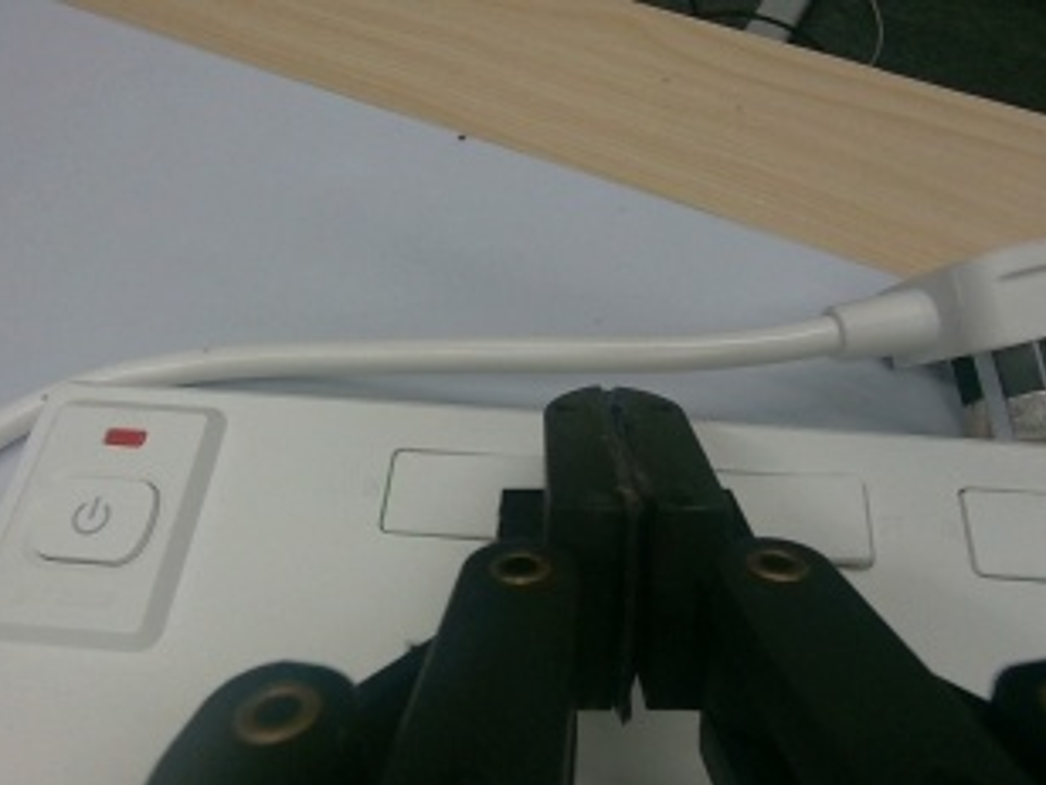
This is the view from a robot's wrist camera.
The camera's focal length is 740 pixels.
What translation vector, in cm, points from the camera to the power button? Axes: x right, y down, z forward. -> -6.8, 1.7, 11.1
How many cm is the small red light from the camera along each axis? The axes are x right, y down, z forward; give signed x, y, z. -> -6.7, 0.5, 11.8
